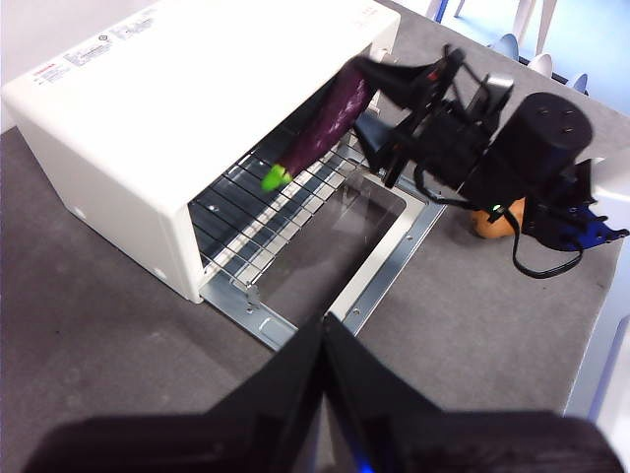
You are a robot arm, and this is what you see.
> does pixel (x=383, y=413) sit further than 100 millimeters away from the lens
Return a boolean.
False
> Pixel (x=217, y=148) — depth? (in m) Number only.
0.369
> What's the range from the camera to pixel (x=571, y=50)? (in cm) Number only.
226.0
